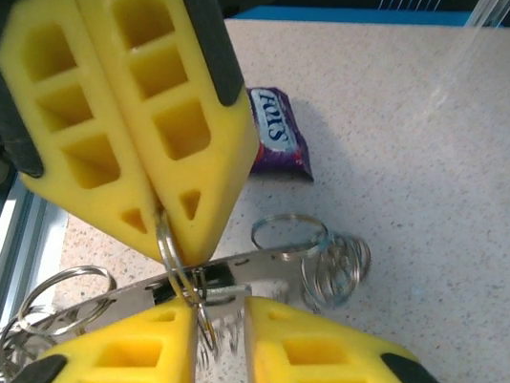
**If the jaws kept going straight ahead, would they pass within 3.5 cm of the purple snack packet at (279,132)?**
Nope

**Let me know the depth of the purple snack packet at (279,132). (in cm)**
37.0 cm from the camera.

